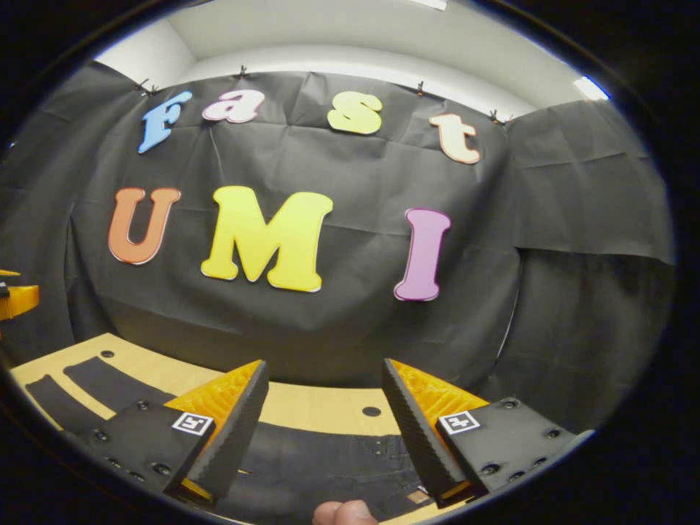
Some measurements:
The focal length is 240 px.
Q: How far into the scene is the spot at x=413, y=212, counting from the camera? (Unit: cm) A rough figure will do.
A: 71 cm.
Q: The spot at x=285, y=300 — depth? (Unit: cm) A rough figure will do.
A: 63 cm.
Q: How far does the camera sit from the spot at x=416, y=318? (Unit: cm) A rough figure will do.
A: 72 cm.
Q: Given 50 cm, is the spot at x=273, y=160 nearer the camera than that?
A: No.
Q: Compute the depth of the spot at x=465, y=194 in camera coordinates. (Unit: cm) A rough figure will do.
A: 75 cm.
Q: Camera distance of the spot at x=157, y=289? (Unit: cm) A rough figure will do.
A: 54 cm.
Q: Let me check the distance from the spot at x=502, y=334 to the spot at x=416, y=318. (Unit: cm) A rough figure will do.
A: 43 cm.
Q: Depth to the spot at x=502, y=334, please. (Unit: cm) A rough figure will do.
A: 75 cm.
